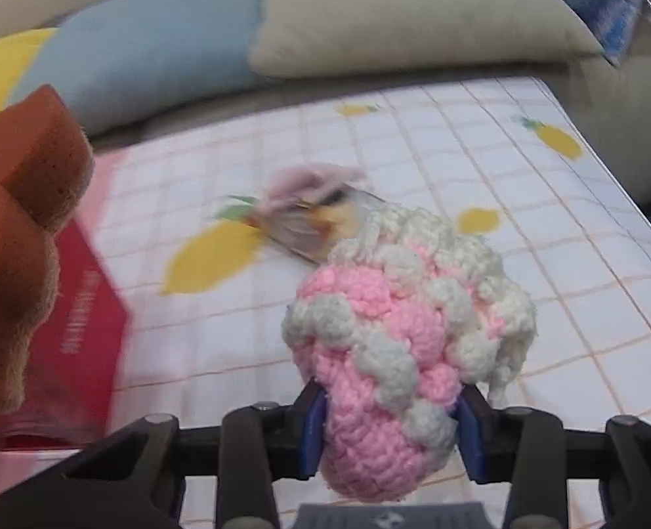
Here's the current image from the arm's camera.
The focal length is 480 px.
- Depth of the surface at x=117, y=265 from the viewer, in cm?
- Approx. 40.6cm
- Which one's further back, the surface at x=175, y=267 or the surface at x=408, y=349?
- The surface at x=175, y=267
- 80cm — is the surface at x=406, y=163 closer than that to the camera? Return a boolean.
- True
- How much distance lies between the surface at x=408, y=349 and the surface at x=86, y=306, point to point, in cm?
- Approx. 24.5cm
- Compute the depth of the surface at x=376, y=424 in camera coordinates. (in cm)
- Approx. 11.5cm
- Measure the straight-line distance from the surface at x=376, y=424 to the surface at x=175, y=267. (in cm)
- Approx. 30.6cm
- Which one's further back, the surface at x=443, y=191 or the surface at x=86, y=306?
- The surface at x=443, y=191
